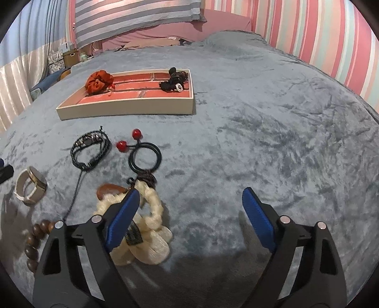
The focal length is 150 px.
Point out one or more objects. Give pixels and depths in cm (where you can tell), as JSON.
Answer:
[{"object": "red pouch", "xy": [98, 81], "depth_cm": 34.1}, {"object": "brown pendant", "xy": [109, 189], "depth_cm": 14.7}, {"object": "cream shell bracelet", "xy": [151, 217]}, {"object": "white tray", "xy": [127, 109], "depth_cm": 25.5}, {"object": "wooden bead string", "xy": [35, 239]}, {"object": "black cord bracelet", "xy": [91, 151]}]

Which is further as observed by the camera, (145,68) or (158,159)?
(145,68)

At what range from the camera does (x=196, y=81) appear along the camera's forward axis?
415 mm

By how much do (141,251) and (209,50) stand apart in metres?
1.34

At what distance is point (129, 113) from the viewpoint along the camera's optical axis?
0.860 ft

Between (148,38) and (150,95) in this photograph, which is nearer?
(150,95)

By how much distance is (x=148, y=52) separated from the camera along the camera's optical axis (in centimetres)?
91.9

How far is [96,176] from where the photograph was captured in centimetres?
16.3

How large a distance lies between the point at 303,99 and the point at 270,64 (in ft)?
0.92

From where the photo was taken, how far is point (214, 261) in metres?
0.11

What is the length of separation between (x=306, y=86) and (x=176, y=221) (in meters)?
0.50

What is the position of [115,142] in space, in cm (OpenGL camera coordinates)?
(-11.6, 1.2, -20.7)

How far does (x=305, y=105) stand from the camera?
0.28 metres

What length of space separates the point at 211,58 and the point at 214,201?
0.87 meters

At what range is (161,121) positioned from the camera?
0.25 metres

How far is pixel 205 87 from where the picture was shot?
0.38m

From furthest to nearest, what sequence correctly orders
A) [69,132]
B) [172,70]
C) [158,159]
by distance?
[172,70]
[69,132]
[158,159]

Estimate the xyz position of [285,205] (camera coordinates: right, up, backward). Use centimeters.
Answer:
(12.1, -6.9, -14.5)
